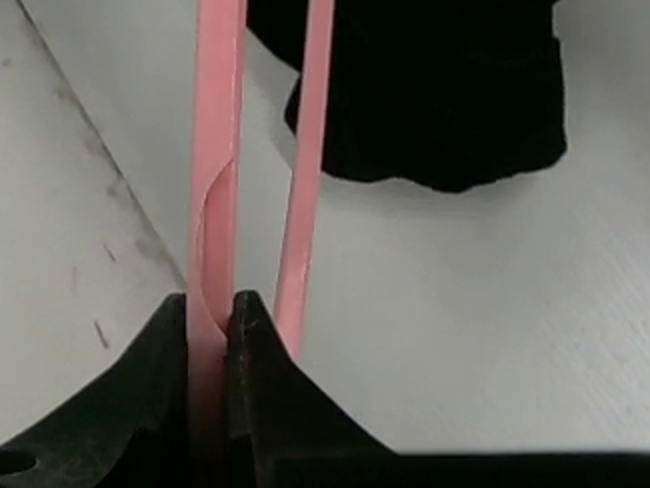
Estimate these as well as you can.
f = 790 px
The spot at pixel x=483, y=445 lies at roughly 0.406 m from the camera.
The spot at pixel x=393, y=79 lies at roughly 0.419 m from the camera.
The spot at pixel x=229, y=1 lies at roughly 0.133 m from the camera.
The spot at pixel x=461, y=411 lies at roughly 0.411 m from the camera.
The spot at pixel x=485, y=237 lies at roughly 0.426 m from the camera.
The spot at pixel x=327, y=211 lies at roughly 0.440 m from the camera.
